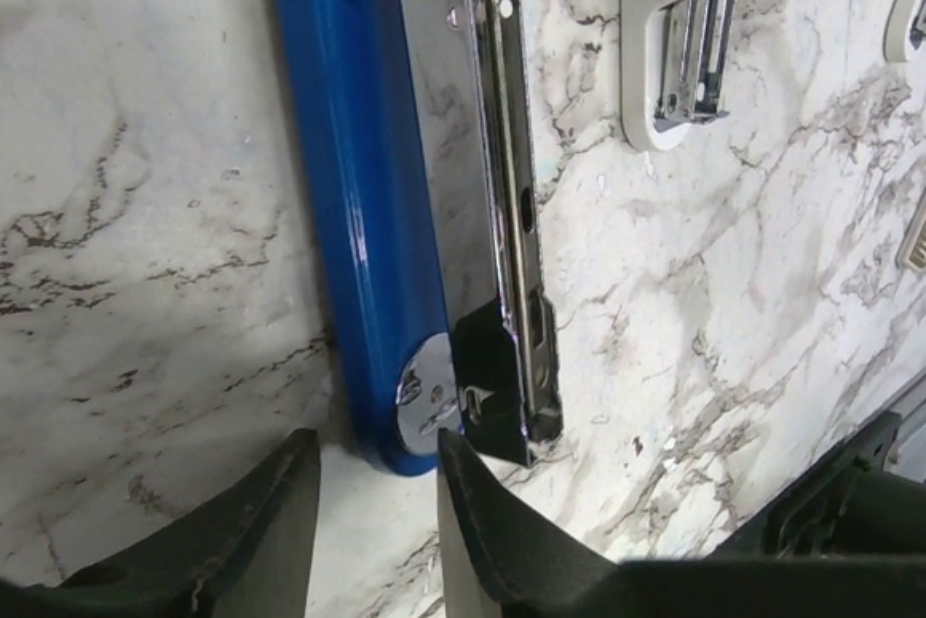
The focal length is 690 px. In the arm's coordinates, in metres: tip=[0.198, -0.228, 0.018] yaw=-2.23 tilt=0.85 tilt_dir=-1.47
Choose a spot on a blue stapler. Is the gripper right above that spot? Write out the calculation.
Blue stapler: at (403, 35)
Going straight down, the gripper lands at: (373, 443)
Gap right in the image ≈ 0.005 m
Gap up in the image ≈ 0.081 m
Image right, in the arm's axes = (cos(yaw), sin(yaw)) = (cos(-2.23), sin(-2.23)) = (-0.612, -0.790)
Image up, in the arm's axes = (-sin(yaw), cos(yaw)) = (0.790, -0.612)
Move = gap right · image right + gap up · image up = 0.005 · (-0.612, -0.790) + 0.081 · (0.790, -0.612) = (0.061, -0.054) m
Goal = tip + move = (0.198, -0.228) + (0.061, -0.054) = (0.259, -0.282) m
Length of the move = √(0.061² + (-0.054)²) = 0.081 m
Lined up (within 0.02 m)? 0.081 ≥ 0.02, so no
